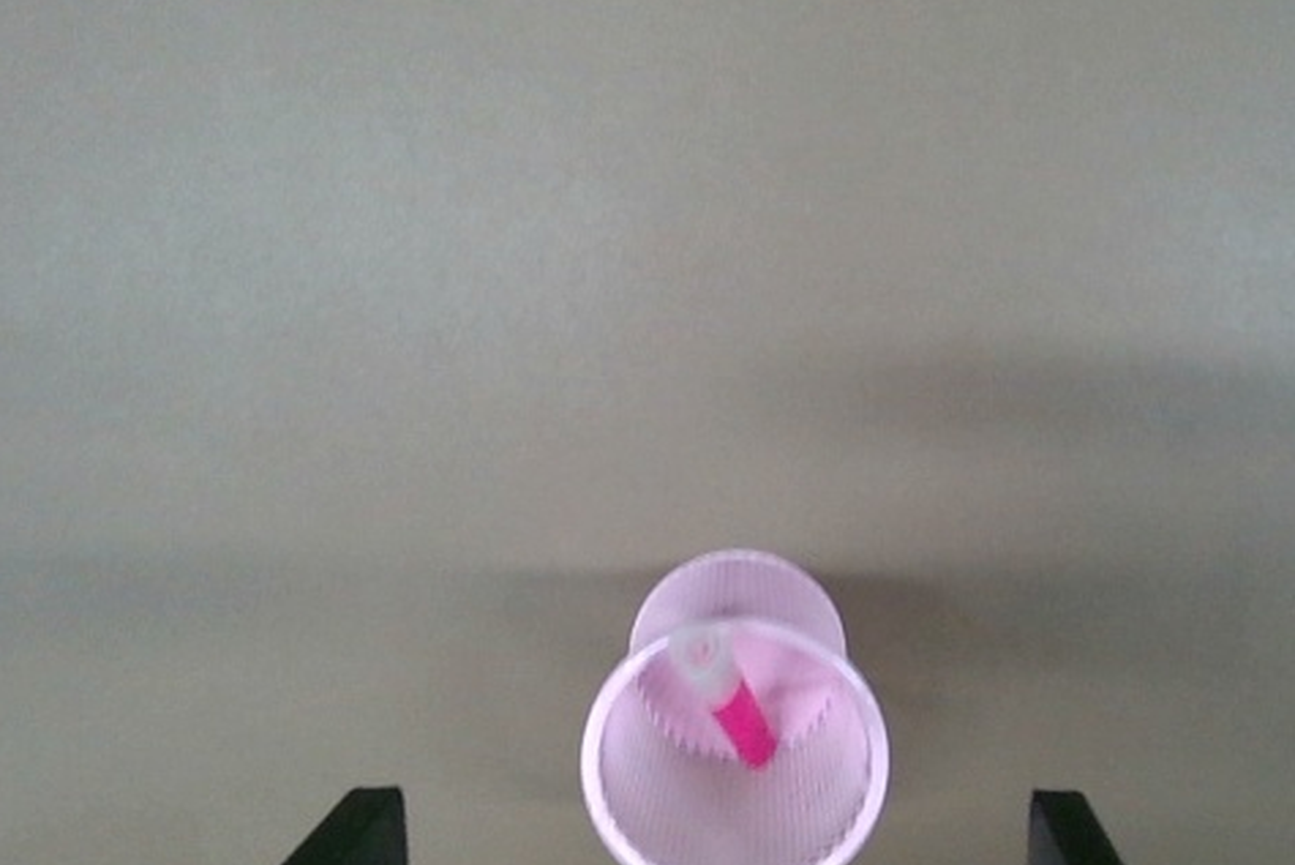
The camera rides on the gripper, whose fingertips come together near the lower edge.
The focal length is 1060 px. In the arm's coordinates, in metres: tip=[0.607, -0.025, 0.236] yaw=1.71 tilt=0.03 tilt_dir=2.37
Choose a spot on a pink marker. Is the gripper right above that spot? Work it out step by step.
Pink marker: pixel (702, 648)
Spot straight below the gripper: (742, 609)
Offset right in the image: about -0.011 m
Offset up in the image: about 0.000 m
Image right, in the arm's axes = (cos(yaw), sin(yaw)) = (cos(1.71), sin(1.71)) = (-0.139, 0.990)
Image up, in the arm's axes = (-sin(yaw), cos(yaw)) = (-0.990, -0.139)
Move = offset right * image right + offset up * image up = -0.011 * (-0.139, 0.990) + 0.000 * (-0.990, -0.139) = (0.002, -0.011) m
New position = tip + move = (0.607, -0.025) + (0.002, -0.011) = (0.609, -0.036) m
Distance to move = sqrt(0.002^2 + (-0.011)^2) = 0.011 m
Lined up (within 0.02 m)? 0.011 < 0.02, so yes
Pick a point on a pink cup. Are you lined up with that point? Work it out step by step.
Pink cup: pixel (712, 830)
Spot straight below the gripper: (742, 609)
Offset right in the image: about -0.013 m
Offset up in the image: about -0.076 m
Image right, in the arm's axes = (cos(yaw), sin(yaw)) = (cos(1.71), sin(1.71)) = (-0.139, 0.990)
Image up, in the arm's axes = (-sin(yaw), cos(yaw)) = (-0.990, -0.139)
Move = offset right * image right + offset up * image up = -0.013 * (-0.139, 0.990) + (-0.076) * (-0.990, -0.139) = (0.077, -0.002) m
New position = tip + move = (0.607, -0.025) + (0.077, -0.002) = (0.684, -0.027) m
Distance to move = sqrt(0.077^2 + (-0.002)^2) = 0.077 m
Lined up (within 0.02 m)? 0.077 >= 0.02, so no
